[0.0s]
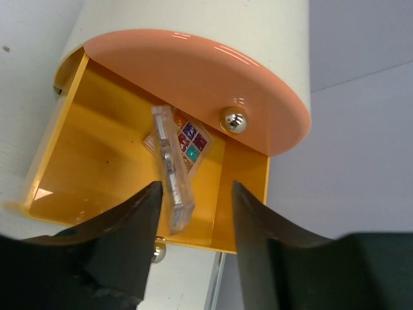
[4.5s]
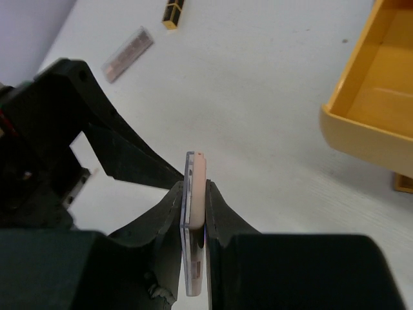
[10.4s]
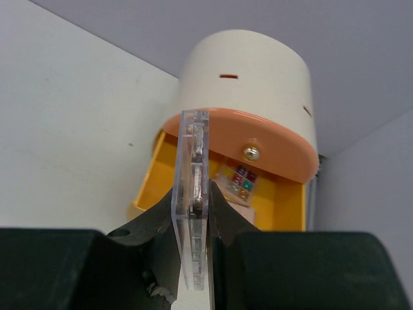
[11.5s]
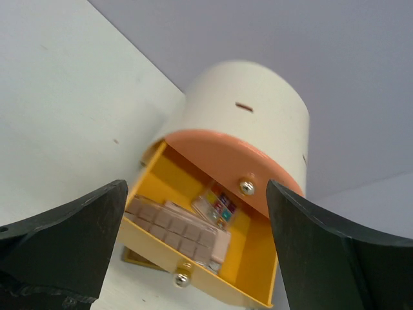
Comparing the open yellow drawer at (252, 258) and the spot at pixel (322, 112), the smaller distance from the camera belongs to the open yellow drawer at (252, 258).
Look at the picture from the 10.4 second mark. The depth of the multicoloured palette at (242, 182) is 406 mm.
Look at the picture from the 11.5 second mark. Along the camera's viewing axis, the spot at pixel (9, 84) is 389 mm out.
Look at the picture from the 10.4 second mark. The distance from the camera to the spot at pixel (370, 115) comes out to 522 mm.
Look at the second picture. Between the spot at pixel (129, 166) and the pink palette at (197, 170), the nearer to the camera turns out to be the pink palette at (197, 170).
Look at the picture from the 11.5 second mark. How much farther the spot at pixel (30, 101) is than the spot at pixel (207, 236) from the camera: 62 mm.
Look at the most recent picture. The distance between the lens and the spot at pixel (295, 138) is 335 mm.
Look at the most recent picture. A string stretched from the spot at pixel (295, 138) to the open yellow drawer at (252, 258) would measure 188 mm.
